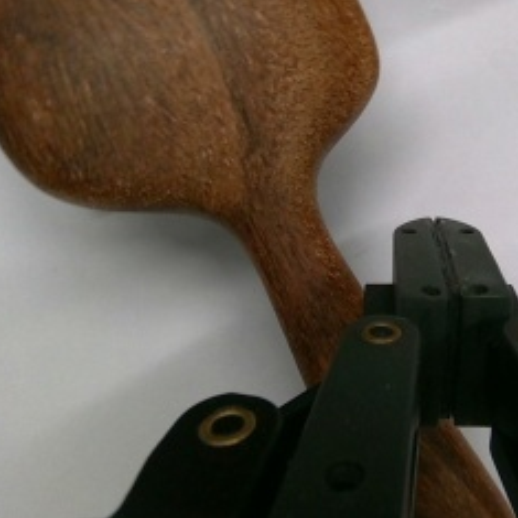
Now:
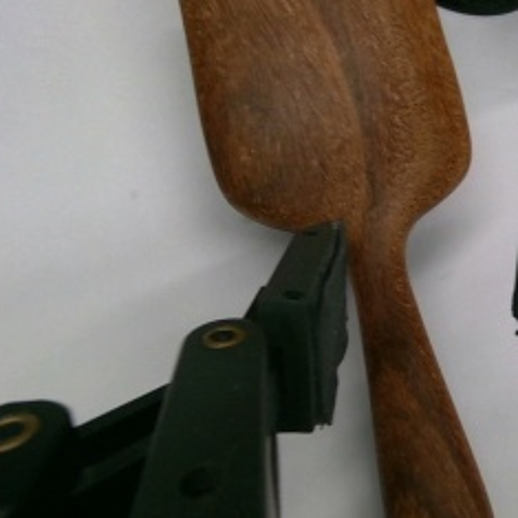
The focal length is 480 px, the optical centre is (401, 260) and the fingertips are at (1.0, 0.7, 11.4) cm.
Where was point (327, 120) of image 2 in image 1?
[153, 34]
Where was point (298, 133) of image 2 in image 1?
[113, 61]
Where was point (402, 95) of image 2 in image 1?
out of view
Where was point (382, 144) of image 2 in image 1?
[245, 55]
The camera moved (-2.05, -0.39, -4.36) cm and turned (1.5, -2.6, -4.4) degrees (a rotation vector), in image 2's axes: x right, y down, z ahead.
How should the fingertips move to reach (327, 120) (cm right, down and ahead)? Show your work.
Match in image 1: (153, 34)
Lens distortion: small
Without the rotation = (153, 34) rotated by (-1.5, 2.6, 4.4) degrees = (200, 37)
Shift in x = 200 - 327 = -127 px
Pixels from centre = 200 - 401 = -201 px
Depth = (focal length * move right - pixels from centre * move ahead) / shift = (480 * (-2.05) - (-201) * (-4.36)) / (-127) = (-984 - 876.36) / (-127) = -1860.36 / (-127) = 14.6 cm
Right of the camera = (x - centre x) * depth / focal length = (327 - 401) * 14.6 / 480 = -2.3 cm
Down from the camera = (y - centre y) * depth / focal length = (120 - 260) * 14.6 / 480 = -4.3 cm
Offset = (right, down, depth) - fingertips = (-2.3, -4.3, 14.6) - (1.0, 0.7, 11.4) = (-3.3, -5.0, 3.2) cm
Would the fingertips close on that exact spot? no
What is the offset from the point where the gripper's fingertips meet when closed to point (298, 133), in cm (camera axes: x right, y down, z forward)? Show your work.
Match in image 1: (113, 61)
Lens distortion: small
Without the rotation = (113, 61) rotated by (-1.5, 2.6, 4.4) degrees = (160, 60)
Shift in x = 160 - 298 = -138 px
Pixels from centre = 160 - 401 = -241 px
Depth = (focal length * move right - pixels from centre * move ahead) / shift = (480 * (-2.05) - (-241) * (-4.36)) / (-138) = (-984 - 1050.76) / (-138) = -2034.76 / (-138) = 14.7 cm
Right of the camera = (x - centre x) * depth / focal length = (298 - 401) * 14.7 / 480 = -3.2 cm
Down from the camera = (y - centre y) * depth / focal length = (133 - 260) * 14.7 / 480 = -3.9 cm
Offset = (right, down, depth) - fingertips = (-3.2, -3.9, 14.7) - (1.0, 0.7, 11.4) = (-4.2, -4.6, 3.3) cm
Would the fingertips close on that exact spot? no
